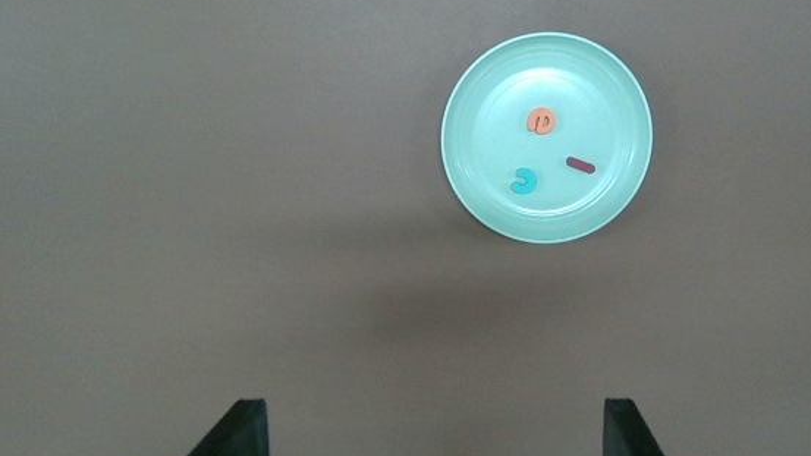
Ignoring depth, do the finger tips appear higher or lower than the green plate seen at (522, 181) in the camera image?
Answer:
lower
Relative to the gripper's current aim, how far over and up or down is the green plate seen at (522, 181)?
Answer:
right: 6 cm / up: 4 cm
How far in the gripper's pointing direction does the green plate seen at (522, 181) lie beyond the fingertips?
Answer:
~39 cm
